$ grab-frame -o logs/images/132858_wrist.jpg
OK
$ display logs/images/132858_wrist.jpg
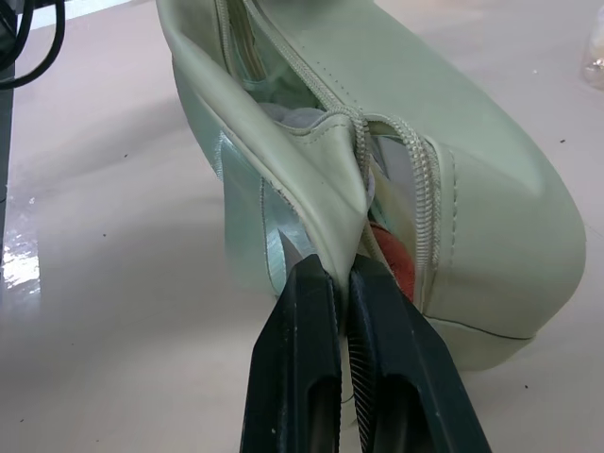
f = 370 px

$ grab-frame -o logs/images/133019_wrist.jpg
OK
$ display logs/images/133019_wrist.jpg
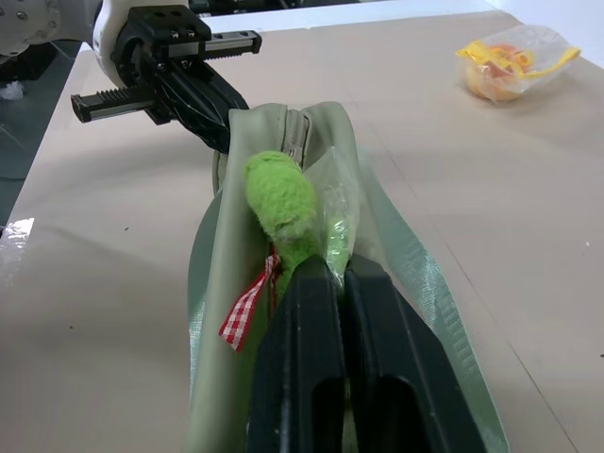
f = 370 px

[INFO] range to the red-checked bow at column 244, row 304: 3.5 in
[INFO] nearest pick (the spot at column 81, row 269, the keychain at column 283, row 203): the keychain at column 283, row 203
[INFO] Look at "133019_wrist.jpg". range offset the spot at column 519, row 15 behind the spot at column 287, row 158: 20.1 in
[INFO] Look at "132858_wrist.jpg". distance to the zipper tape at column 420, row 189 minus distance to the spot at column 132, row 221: -7.8 in
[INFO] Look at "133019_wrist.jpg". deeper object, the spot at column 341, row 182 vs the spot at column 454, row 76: the spot at column 454, row 76
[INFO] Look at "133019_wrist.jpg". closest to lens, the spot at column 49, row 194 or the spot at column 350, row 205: the spot at column 350, row 205
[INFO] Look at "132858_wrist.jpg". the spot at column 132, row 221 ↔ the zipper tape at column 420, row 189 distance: 10.0 in
